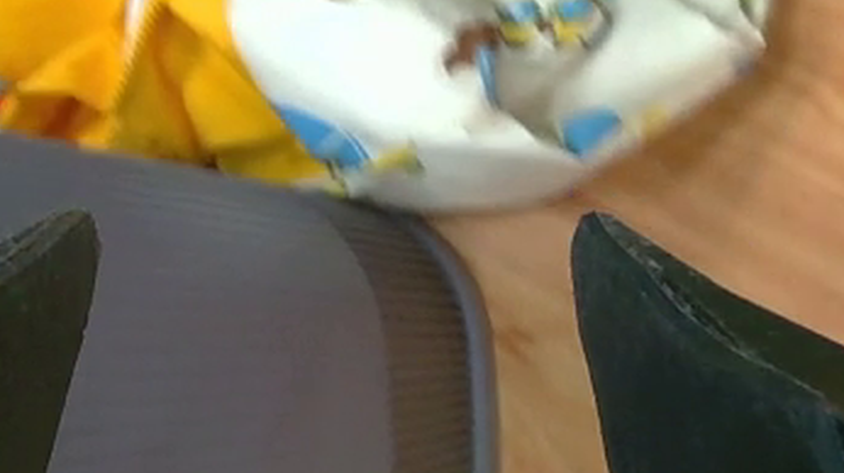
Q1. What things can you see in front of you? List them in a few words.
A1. Yellow fabric, white patterned fabric, grey rimmed object, wooden-looking surface, gripper fingers

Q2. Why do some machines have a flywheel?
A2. A flywheel stores rotational energy and helps keep the machine's speed steady.

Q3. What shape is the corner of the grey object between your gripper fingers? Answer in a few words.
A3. Rounded, with a raised rim

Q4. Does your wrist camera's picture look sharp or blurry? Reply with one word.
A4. Blurry

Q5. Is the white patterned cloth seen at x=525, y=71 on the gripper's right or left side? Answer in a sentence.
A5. It's right for the white patterned cloth seen at x=525, y=71.

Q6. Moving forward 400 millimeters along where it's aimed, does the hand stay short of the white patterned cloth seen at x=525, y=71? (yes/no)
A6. no

